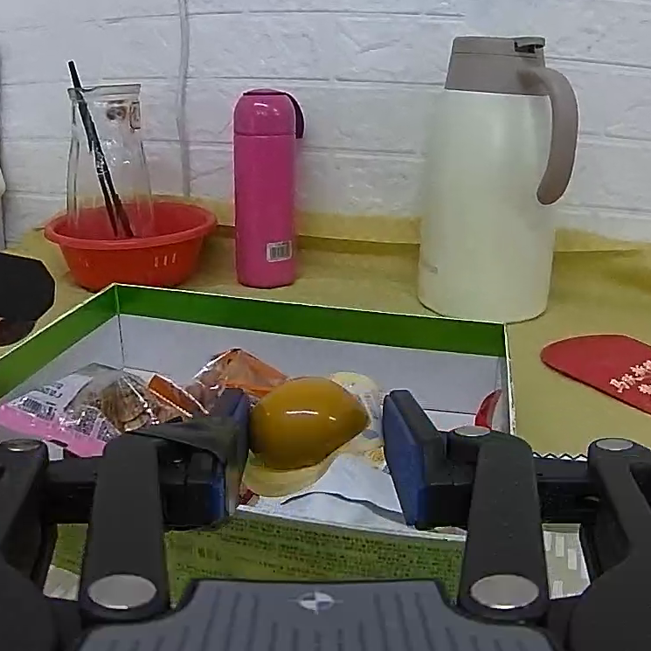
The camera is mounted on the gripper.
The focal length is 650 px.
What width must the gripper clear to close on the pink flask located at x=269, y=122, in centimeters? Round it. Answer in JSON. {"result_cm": 6}
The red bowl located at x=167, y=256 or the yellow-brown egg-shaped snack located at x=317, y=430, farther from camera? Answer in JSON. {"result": "red bowl"}
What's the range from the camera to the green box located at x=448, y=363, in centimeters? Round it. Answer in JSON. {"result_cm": 42}
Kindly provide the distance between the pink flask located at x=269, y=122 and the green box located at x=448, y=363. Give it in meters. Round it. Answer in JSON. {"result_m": 0.33}
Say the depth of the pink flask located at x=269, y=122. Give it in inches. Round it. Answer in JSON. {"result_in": 26}
